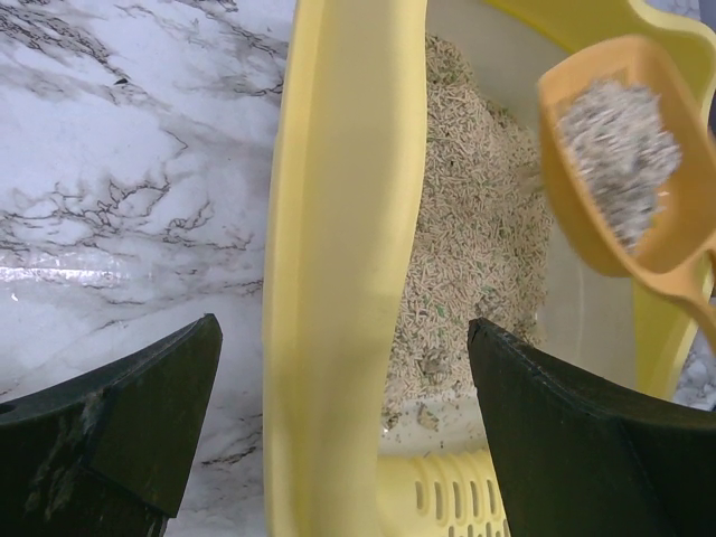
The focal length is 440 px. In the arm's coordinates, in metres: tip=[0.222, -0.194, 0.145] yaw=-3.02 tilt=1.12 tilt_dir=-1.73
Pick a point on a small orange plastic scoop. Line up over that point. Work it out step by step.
Small orange plastic scoop: at (665, 260)
Going straight down, the gripper lands at: (290, 333)
Offset right in the image ≈ 0.147 m
Offset up in the image ≈ 0.032 m
Image right, in the arm's axes = (cos(yaw), sin(yaw)) = (cos(-3.02), sin(-3.02)) = (-0.993, -0.121)
Image up, in the arm's axes = (-sin(yaw), cos(yaw)) = (0.121, -0.993)
Move = offset right × image right + offset up × image up = 0.147 × (-0.993, -0.121) + 0.032 × (0.121, -0.993) = (-0.142, -0.050) m
Goal = tip + move = (0.222, -0.194) + (-0.142, -0.050) = (0.080, -0.244) m
Length of the move = √((-0.142)² + (-0.050)²) = 0.151 m
Already lined up (within 0.02 m)? 0.151 ≥ 0.02, so no
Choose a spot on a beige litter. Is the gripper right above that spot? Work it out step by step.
Beige litter: at (478, 260)
Going straight down, the gripper lands at: (290, 333)
Offset right in the image ≈ 0.177 m
Offset up in the image ≈ 0.061 m
Image right, in the arm's axes = (cos(yaw), sin(yaw)) = (cos(-3.02), sin(-3.02)) = (-0.993, -0.121)
Image up, in the arm's axes = (-sin(yaw), cos(yaw)) = (0.121, -0.993)
Move = offset right × image right + offset up × image up = 0.177 × (-0.993, -0.121) + 0.061 × (0.121, -0.993) = (-0.168, -0.082) m
Goal = tip + move = (0.222, -0.194) + (-0.168, -0.082) = (0.054, -0.276) m
Length of the move = √((-0.168)² + (-0.082)²) = 0.187 m
Lined up (within 0.02 m)? 0.187 ≥ 0.02, so no
